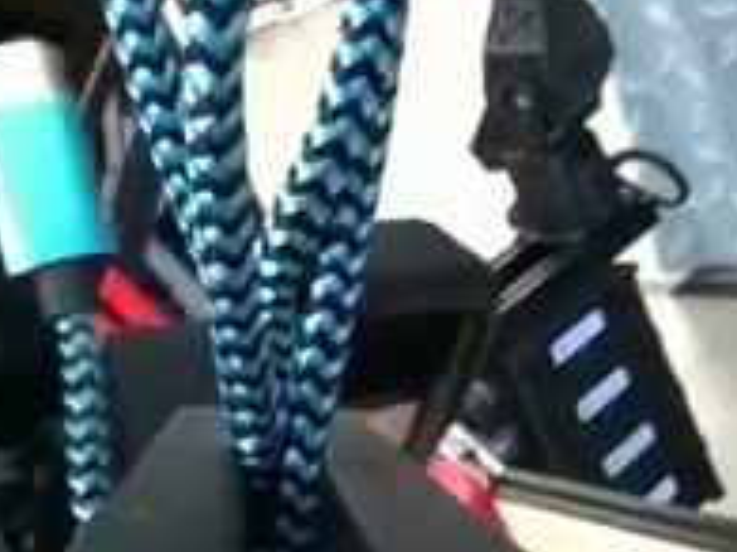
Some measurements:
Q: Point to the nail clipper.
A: Not in view
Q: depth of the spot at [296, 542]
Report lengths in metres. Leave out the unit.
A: 0.09
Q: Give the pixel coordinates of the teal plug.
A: [32, 156]
